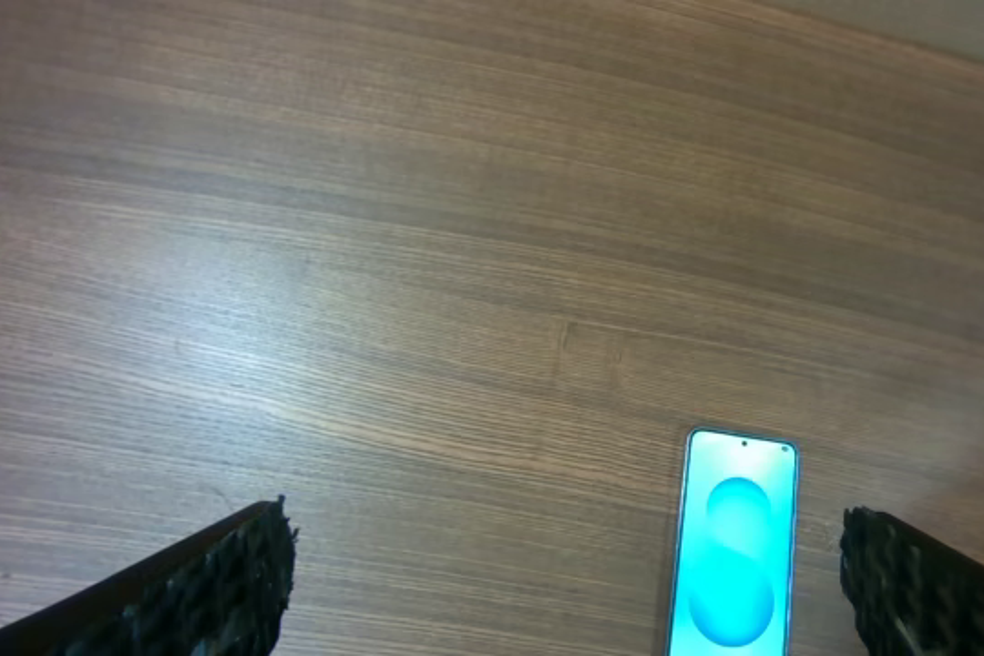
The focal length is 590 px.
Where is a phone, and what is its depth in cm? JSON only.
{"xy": [742, 471], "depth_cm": 35.9}
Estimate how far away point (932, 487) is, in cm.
38.0
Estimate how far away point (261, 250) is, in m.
0.365
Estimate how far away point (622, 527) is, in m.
0.351
